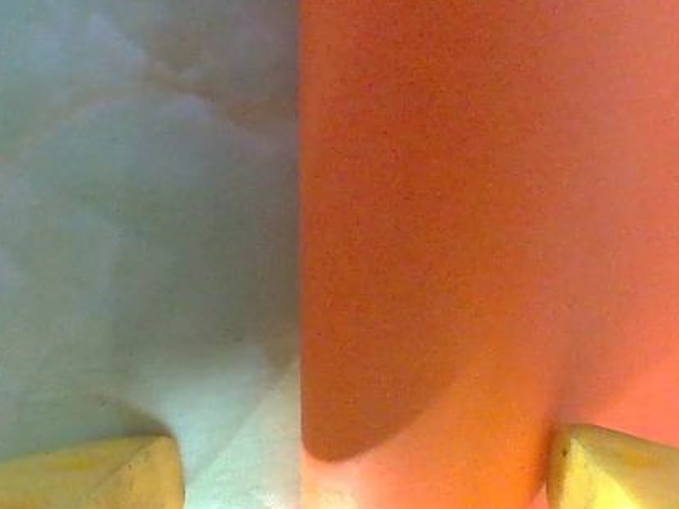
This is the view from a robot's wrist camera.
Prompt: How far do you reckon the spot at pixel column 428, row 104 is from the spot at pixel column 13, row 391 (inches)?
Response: 2.4 inches

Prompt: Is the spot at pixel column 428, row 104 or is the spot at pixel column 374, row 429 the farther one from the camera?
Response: the spot at pixel column 374, row 429

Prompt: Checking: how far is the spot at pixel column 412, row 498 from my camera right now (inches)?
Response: 4.1 inches

